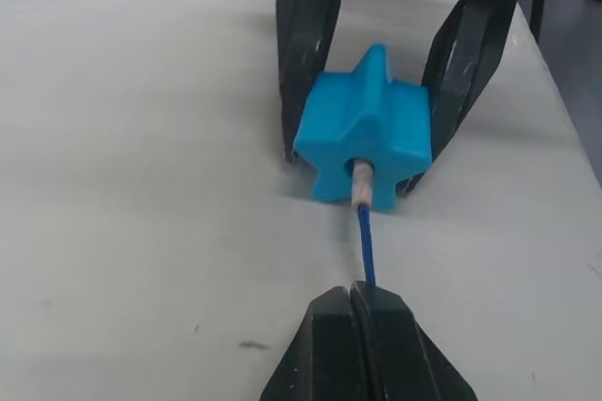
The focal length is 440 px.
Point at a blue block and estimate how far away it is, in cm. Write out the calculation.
Position in the image: (362, 114)
Opposite edges: (303, 115), (429, 135)
Size in pixels = sqrt((429 - 303)^2 + (135 - 115)^2) = 128 px
True size ≈ 3.1 cm
Distance = focal length * true size / size in pixels = 440 * 3.1 / 128 = 10.7 cm
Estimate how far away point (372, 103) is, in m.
0.099
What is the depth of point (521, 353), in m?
0.102
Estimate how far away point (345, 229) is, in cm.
11.8
